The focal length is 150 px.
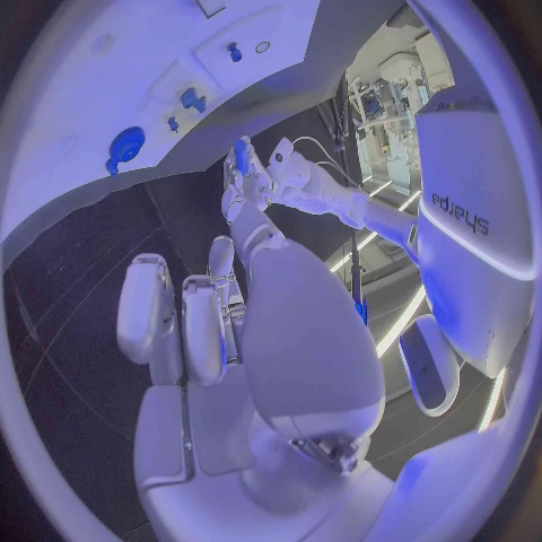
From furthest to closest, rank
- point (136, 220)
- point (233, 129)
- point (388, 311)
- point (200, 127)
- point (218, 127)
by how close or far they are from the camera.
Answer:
point (388, 311)
point (136, 220)
point (233, 129)
point (218, 127)
point (200, 127)

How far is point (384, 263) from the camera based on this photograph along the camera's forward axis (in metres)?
2.541

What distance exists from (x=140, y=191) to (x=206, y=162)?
49.7cm

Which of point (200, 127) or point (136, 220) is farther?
point (136, 220)

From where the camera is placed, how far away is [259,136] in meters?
0.573

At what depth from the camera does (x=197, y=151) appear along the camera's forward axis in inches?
15.99

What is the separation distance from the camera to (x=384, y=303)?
2.170 m

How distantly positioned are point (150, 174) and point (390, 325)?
116.91 inches

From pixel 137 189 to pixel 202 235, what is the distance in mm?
485

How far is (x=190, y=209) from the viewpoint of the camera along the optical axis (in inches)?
32.52

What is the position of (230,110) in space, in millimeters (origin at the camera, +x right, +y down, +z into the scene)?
(-84, -302, 273)

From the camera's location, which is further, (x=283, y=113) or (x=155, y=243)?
(x=155, y=243)

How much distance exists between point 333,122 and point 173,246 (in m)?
1.083

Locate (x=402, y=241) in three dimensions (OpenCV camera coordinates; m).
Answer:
(0.410, -0.073, 0.347)

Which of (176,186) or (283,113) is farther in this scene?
(176,186)

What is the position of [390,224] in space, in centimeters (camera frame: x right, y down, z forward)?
(37.3, -11.4, 36.2)

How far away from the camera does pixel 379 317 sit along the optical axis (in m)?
2.115

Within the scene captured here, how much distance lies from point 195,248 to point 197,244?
25mm

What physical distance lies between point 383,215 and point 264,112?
0.448 metres

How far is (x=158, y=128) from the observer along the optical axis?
17.4 centimetres

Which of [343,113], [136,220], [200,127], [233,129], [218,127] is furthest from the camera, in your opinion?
[136,220]

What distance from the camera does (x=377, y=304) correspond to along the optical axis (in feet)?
7.416

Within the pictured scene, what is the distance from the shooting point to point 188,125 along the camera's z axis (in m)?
0.233
